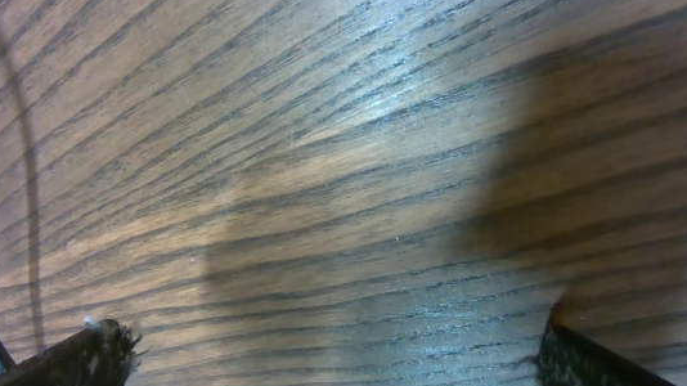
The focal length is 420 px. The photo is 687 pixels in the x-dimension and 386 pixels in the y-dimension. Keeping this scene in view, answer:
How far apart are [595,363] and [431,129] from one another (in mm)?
55

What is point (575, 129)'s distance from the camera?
82 mm

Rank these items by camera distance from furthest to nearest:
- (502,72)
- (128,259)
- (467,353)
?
(128,259), (467,353), (502,72)

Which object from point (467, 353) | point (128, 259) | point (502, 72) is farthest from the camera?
point (128, 259)

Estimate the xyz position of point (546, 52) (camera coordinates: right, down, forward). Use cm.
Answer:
(3.9, -2.7, 8.0)

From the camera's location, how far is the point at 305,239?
109mm

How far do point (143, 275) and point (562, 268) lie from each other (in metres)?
0.12

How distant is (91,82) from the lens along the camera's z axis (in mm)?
116

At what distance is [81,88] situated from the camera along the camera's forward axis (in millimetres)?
117

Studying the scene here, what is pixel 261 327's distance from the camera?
0.12 m

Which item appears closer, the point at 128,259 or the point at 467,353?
the point at 467,353

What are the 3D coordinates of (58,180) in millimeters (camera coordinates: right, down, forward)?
(-91, -4, 131)

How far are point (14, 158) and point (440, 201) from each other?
0.448 ft

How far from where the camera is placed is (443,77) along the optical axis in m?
0.09

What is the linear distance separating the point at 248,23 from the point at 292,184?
0.129 feet

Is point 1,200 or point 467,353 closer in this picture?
point 467,353

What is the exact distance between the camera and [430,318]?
104mm

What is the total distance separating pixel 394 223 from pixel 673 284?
2.29 inches

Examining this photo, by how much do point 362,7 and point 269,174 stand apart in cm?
4.5

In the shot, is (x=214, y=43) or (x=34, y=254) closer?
(x=214, y=43)

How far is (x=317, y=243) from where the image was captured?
108mm

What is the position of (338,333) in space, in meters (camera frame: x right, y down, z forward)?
(-0.001, 0.039, 0.114)

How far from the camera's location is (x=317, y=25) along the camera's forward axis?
0.301 ft
